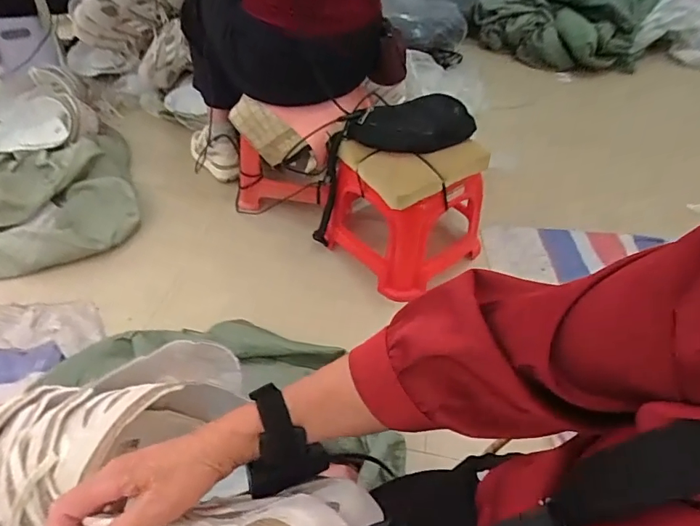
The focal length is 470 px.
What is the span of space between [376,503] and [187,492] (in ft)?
0.50

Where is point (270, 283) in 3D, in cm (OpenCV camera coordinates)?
(-21.8, 5.7, 129.5)

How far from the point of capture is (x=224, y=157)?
1.36 metres

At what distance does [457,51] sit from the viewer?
183.6 cm

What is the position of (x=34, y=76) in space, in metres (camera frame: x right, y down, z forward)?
(-1.060, -0.626, 1.590)

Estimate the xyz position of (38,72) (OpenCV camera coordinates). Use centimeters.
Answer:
(-103.7, -63.4, 157.3)

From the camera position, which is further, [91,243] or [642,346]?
[91,243]

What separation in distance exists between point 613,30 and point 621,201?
0.75 meters

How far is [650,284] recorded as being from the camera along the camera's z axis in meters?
0.26

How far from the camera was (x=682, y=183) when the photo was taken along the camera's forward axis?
1462mm

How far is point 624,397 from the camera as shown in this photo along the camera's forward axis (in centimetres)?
28.5

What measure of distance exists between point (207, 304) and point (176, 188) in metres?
0.36

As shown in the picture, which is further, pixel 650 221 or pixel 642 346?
pixel 650 221

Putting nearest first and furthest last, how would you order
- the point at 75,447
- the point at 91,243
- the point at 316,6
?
the point at 75,447, the point at 316,6, the point at 91,243

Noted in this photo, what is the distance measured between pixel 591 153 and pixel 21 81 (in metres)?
2.01

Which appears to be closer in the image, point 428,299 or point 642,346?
point 642,346

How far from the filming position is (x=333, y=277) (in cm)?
129.2

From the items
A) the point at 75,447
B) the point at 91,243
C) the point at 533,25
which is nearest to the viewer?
the point at 75,447

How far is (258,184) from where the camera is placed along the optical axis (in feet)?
4.08

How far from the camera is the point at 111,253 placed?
3.850 ft

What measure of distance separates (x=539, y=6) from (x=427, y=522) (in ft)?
6.33

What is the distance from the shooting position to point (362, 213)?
1.30 meters

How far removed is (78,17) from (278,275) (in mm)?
1035
